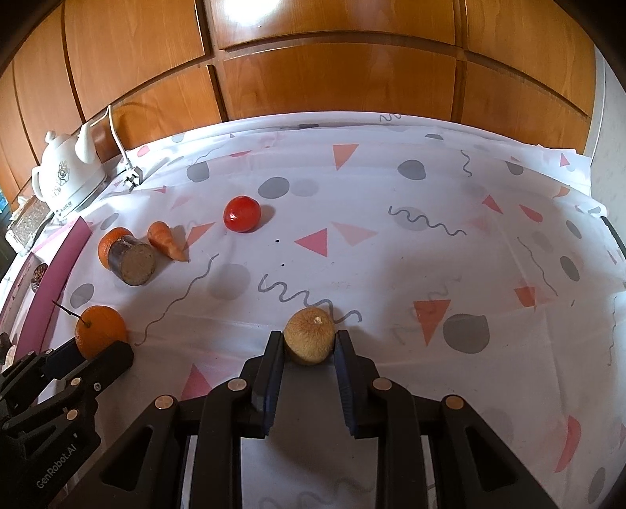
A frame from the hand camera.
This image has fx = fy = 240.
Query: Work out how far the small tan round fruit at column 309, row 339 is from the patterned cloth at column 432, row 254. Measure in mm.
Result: 107
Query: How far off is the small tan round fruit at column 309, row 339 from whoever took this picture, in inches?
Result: 4.1
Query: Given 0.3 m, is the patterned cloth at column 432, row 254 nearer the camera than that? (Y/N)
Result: Y
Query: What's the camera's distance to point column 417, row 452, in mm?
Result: 43
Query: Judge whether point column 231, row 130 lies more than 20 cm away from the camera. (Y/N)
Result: Y
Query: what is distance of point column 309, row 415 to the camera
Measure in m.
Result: 0.093
